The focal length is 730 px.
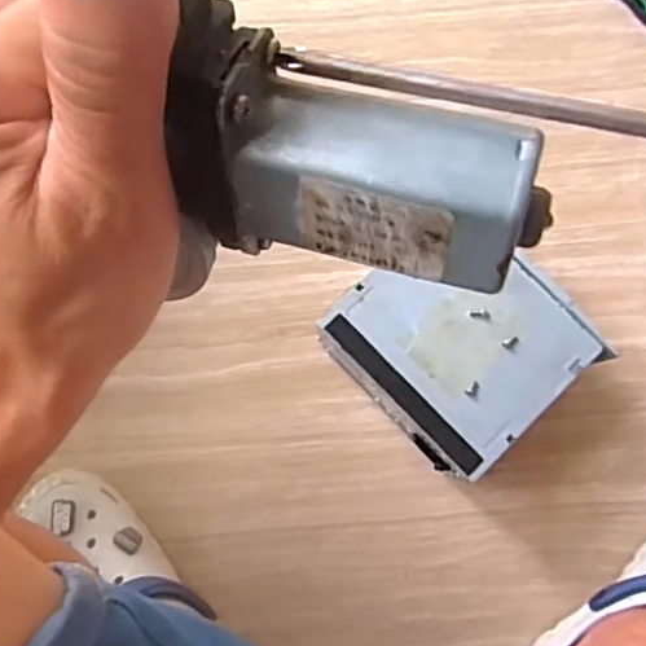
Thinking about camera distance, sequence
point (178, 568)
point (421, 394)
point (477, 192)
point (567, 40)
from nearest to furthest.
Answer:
point (477, 192)
point (421, 394)
point (178, 568)
point (567, 40)

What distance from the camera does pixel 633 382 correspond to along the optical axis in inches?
26.89

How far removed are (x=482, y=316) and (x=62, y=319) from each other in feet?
1.491

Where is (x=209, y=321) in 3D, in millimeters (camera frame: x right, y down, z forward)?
(-108, -1, 679)

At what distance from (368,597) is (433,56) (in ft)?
1.693

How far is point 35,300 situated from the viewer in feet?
0.525

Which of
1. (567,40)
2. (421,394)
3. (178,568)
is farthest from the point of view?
(567,40)

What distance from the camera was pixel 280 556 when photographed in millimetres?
659

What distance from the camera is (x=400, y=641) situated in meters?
0.652

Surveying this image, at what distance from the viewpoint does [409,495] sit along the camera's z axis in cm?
66.5

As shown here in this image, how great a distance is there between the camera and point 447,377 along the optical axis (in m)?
0.577

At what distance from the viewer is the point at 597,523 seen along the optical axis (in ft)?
2.258

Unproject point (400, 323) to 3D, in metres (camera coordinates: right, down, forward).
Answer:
(0.060, 0.000, 0.574)

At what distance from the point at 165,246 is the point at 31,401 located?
54 mm

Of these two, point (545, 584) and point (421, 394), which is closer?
point (421, 394)

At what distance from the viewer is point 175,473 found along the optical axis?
0.661 m

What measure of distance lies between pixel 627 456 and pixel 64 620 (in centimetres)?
54.0

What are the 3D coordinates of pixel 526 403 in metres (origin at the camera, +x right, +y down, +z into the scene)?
(0.160, 0.063, 0.584)

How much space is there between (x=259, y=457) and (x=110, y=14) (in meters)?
0.574

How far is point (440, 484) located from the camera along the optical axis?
2.175 feet

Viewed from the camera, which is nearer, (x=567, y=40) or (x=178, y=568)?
(x=178, y=568)

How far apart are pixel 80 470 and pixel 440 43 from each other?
0.530 meters

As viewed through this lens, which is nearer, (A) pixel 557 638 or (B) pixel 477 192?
(B) pixel 477 192
